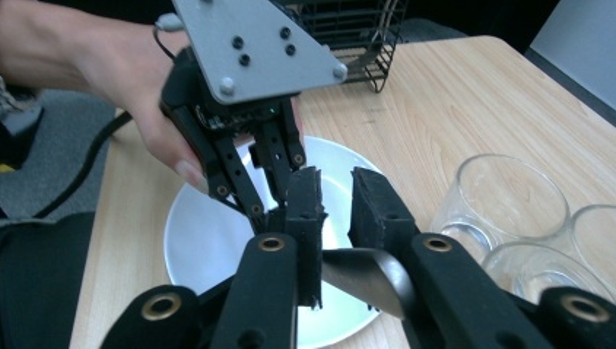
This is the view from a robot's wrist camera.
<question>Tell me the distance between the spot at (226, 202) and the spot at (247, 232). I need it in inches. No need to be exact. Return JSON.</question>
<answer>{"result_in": 4}</answer>
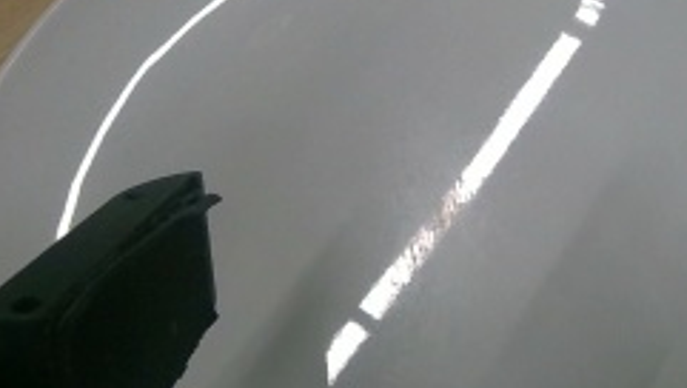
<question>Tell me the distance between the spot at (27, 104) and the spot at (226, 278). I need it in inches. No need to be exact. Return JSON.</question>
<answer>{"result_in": 2}</answer>
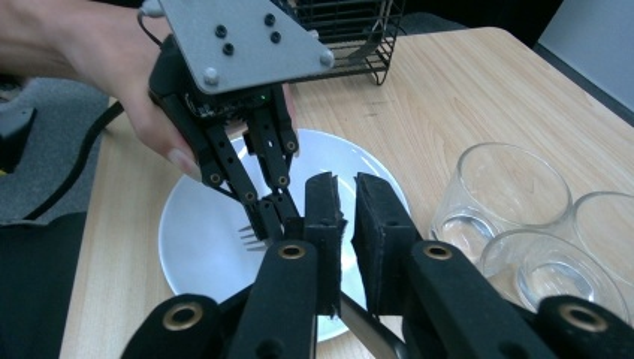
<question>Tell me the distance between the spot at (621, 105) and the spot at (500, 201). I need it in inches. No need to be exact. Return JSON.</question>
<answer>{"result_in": 60}</answer>
